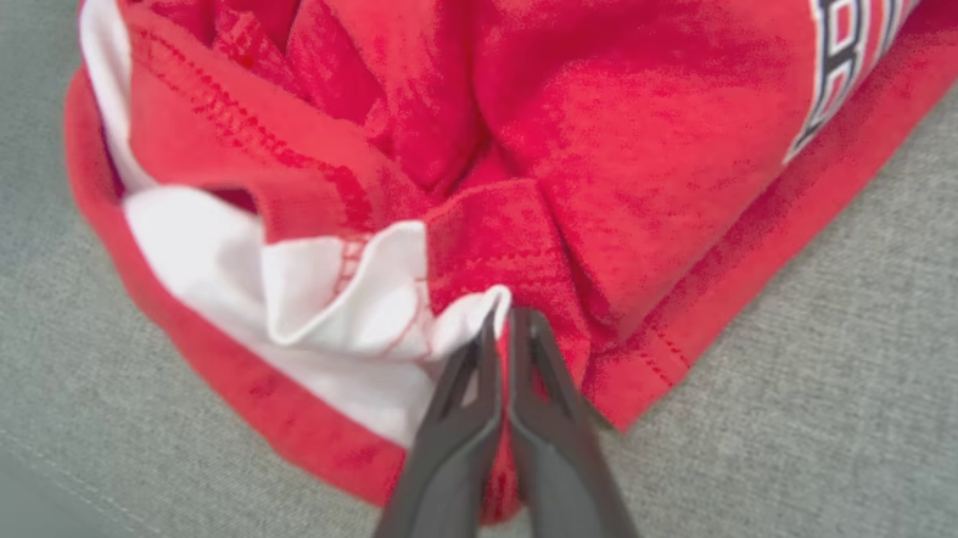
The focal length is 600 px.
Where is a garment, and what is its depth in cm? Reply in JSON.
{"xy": [554, 65], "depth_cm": 9.8}
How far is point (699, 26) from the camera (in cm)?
8.9
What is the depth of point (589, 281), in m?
0.102
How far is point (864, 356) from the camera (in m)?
0.108
